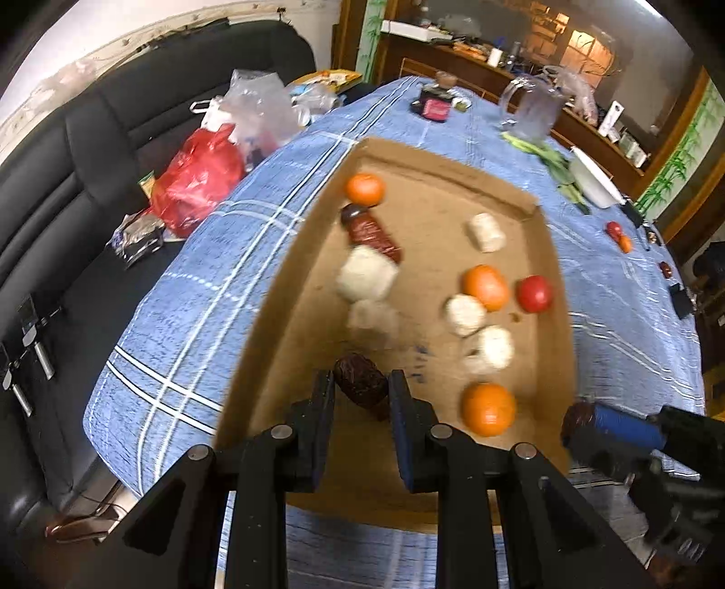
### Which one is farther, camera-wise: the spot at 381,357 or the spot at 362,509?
The spot at 381,357 is further away.

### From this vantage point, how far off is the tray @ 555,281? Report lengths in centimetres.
The depth is 20.2 cm.

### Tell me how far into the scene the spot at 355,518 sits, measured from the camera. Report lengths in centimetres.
It's 9.5 cm away.

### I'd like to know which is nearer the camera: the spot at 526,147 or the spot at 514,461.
I'd say the spot at 514,461.

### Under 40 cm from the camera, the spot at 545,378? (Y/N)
Y

